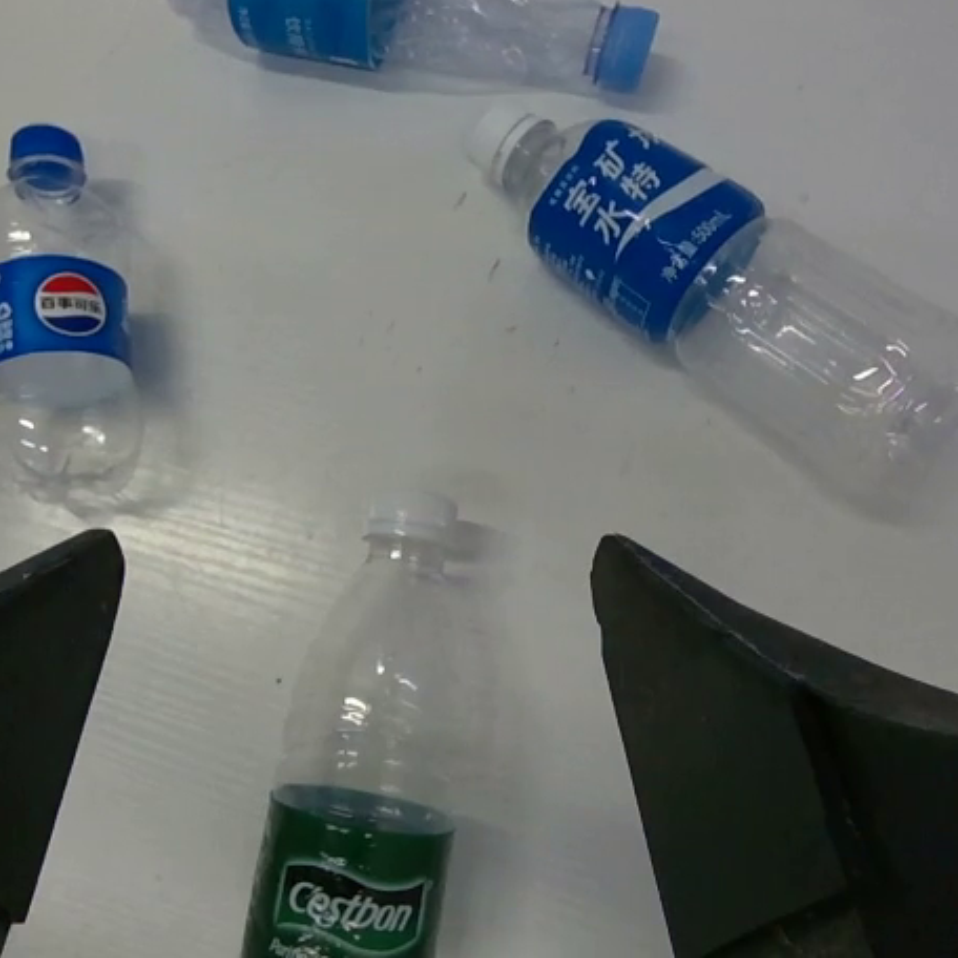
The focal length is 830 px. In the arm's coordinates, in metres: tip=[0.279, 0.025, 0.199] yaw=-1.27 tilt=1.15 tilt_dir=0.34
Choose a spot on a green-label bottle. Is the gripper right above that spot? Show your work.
Green-label bottle: pixel (349, 885)
Going straight down, the gripper lands at: (413, 625)
Error right in the image: about -0.017 m
Error up in the image: about -0.081 m
Image right, in the arm's axes = (cos(yaw), sin(yaw)) = (cos(-1.27), sin(-1.27)) = (0.296, -0.955)
Image up, in the arm's axes = (-sin(yaw), cos(yaw)) = (0.955, 0.296)
Move = error right * image right + error up * image up = -0.017 * (0.296, -0.955) + (-0.081) * (0.955, 0.296) = (-0.082, -0.008) m
Target = tip + move = (0.279, 0.025) + (-0.082, -0.008) = (0.197, 0.017) m
Length of the move = sqrt((-0.082)^2 + (-0.008)^2) = 0.082 m
Lined up (within 0.02 m)? 0.082 >= 0.02, so no
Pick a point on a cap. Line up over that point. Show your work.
Cap: pixel (633, 24)
Going straight down, the gripper lands at: (413, 625)
Error right in the image: about 0.098 m
Error up in the image: about 0.244 m
Image right, in the arm's axes = (cos(yaw), sin(yaw)) = (cos(-1.27), sin(-1.27)) = (0.296, -0.955)
Image up, in the arm's axes = (-sin(yaw), cos(yaw)) = (0.955, 0.296)
Move = error right * image right + error up * image up = 0.098 * (0.296, -0.955) + 0.244 * (0.955, 0.296) = (0.262, -0.021) m
Target = tip + move = (0.279, 0.025) + (0.262, -0.021) = (0.541, 0.004) m
Length of the move = sqrt(0.262^2 + (-0.021)^2) = 0.263 m
Lined up before the move (within 0.02 m)? 0.263 >= 0.02, so no
